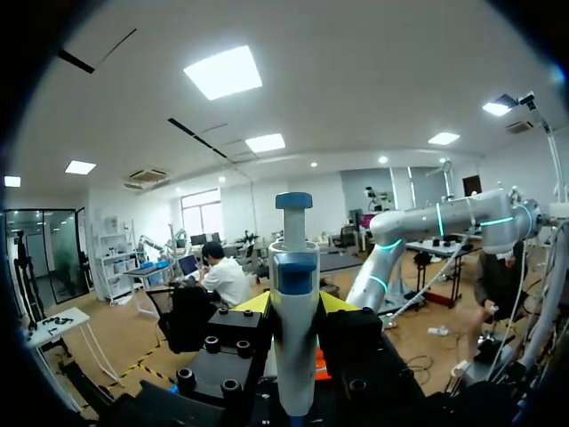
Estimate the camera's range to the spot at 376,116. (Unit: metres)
Its depth is about 2.326 m.

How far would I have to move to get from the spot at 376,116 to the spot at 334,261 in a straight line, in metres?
Looks like 2.198 m.

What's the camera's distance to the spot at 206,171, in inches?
I'd estimate 150.6 in.

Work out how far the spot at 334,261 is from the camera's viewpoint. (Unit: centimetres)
About 206.8 cm from the camera.

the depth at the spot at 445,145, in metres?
About 3.319 m.

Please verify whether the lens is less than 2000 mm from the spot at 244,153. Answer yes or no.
No.

